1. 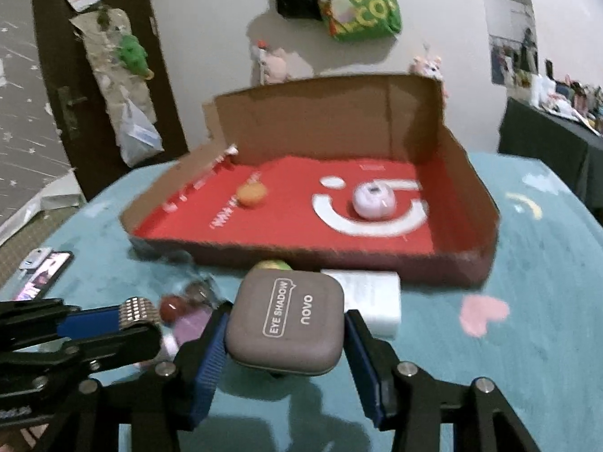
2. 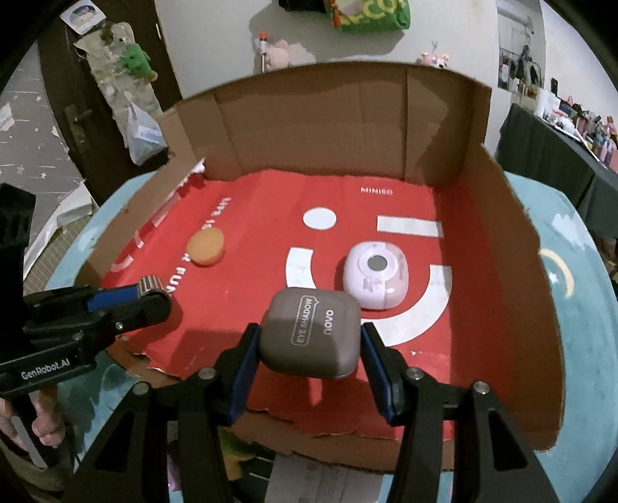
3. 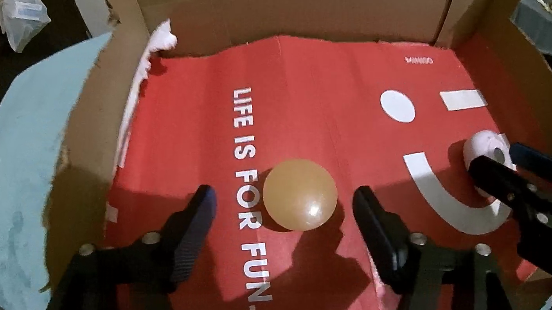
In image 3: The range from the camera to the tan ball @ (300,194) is 11.6 cm.
